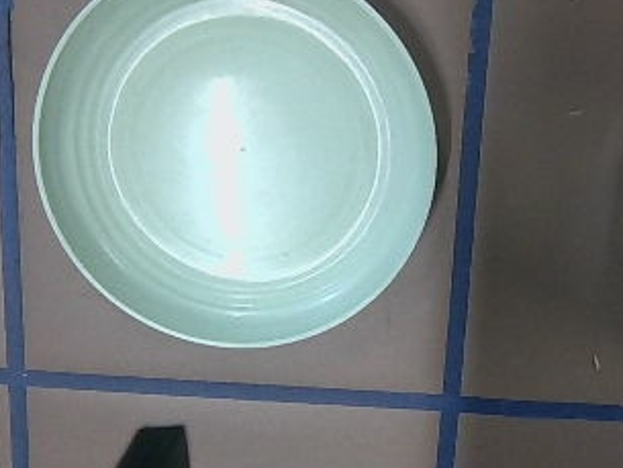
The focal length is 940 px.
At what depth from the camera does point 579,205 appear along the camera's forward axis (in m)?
0.482

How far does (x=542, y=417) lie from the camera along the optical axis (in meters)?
0.507

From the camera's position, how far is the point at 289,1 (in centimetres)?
47.4

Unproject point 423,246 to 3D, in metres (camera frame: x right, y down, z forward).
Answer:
(0.059, 0.006, 0.495)

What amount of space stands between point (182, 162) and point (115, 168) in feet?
0.115

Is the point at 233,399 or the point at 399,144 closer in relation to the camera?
the point at 399,144

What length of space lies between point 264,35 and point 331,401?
0.198 m

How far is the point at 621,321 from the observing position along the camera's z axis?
1.612 feet

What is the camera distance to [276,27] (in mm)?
479

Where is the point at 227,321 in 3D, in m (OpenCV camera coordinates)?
(-0.044, 0.046, 0.508)

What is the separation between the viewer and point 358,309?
0.489m

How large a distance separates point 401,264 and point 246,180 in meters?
0.092

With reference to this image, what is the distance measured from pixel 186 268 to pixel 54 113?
104 millimetres

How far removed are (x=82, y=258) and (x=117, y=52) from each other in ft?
0.352

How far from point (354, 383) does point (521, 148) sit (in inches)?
6.11

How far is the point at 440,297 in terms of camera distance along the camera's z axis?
1.639ft

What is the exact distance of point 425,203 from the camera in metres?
0.483

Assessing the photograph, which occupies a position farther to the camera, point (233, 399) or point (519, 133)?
point (233, 399)

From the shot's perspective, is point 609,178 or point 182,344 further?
point 182,344

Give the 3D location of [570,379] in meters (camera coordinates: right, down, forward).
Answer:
(0.140, 0.078, 0.501)

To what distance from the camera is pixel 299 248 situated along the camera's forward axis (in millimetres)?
501
